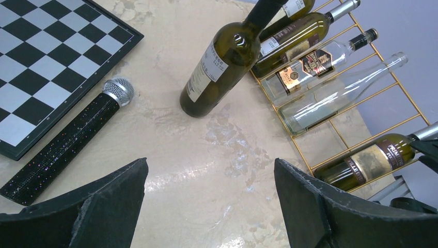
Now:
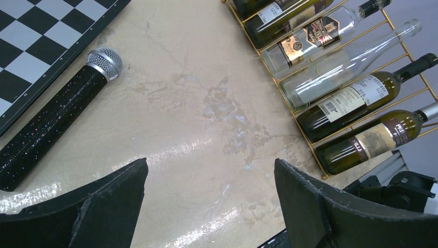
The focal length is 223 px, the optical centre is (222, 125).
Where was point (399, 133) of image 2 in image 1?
[393, 155]
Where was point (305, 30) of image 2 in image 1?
[301, 61]
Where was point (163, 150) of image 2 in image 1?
[168, 171]
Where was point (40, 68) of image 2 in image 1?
[62, 96]
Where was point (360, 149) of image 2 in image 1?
[357, 170]
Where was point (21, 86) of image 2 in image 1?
[45, 111]
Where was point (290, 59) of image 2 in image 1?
[288, 87]
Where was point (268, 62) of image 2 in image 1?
[267, 90]
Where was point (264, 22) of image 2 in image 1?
[263, 55]
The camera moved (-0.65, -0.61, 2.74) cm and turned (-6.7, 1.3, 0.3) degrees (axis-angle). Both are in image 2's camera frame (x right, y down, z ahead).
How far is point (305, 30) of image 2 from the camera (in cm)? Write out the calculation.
Same point in image 1: (301, 61)
Lens distortion: small
Corrected for the turn = (301, 61) rotated by (6.7, -1.3, -0.3) degrees = (298, 32)
Parallax in x = 298 − 305 = -7 px, too small to triangulate
Depth ≈ 47.9 cm
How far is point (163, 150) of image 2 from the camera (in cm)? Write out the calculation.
Same point in image 1: (168, 171)
Lens distortion: small
Corrected for the turn = (168, 171) rotated by (6.7, -1.3, -0.3) degrees = (164, 145)
Parallax in y = 145 − 150 = -5 px, too small to triangulate
Depth ≈ 37.7 cm
